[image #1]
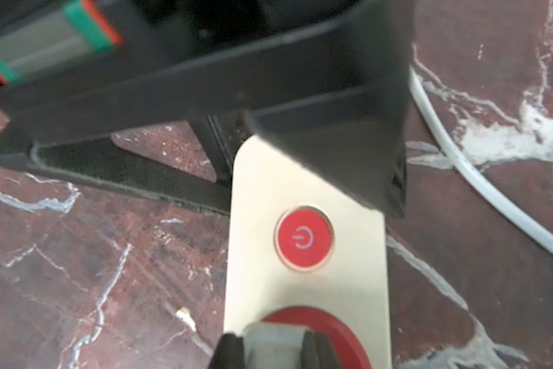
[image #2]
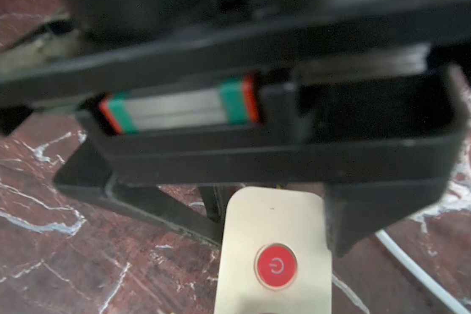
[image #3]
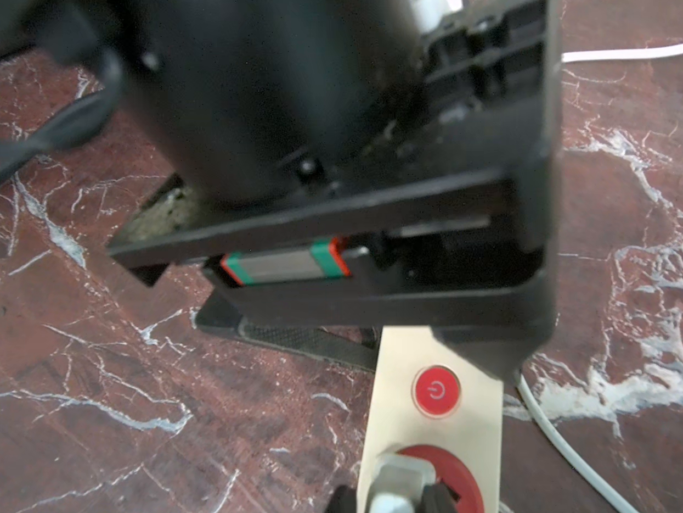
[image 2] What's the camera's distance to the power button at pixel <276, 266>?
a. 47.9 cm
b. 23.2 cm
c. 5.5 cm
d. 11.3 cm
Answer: d
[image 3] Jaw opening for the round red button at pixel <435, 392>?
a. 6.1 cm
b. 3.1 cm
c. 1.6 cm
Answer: c
